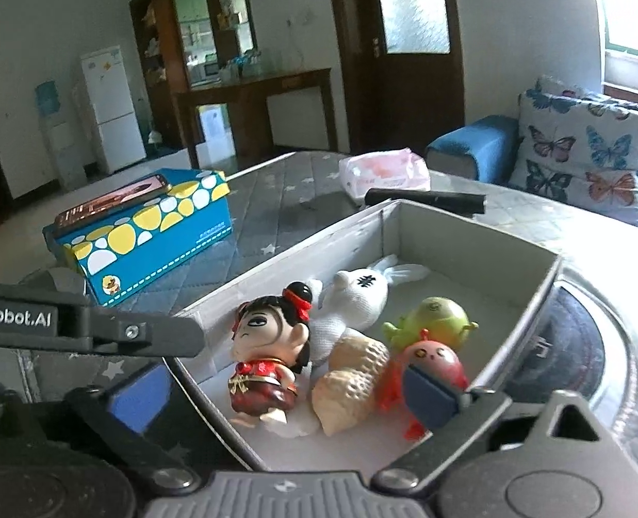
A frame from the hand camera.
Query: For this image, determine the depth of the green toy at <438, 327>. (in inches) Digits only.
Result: 10
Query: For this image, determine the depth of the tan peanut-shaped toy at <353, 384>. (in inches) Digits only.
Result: 9
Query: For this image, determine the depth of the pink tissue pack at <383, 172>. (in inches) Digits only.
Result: 21
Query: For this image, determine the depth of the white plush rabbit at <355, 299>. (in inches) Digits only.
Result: 12
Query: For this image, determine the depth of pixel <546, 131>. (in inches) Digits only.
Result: 52
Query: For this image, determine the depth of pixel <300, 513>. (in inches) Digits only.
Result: 2
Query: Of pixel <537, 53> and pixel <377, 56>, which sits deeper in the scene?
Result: pixel <377, 56>
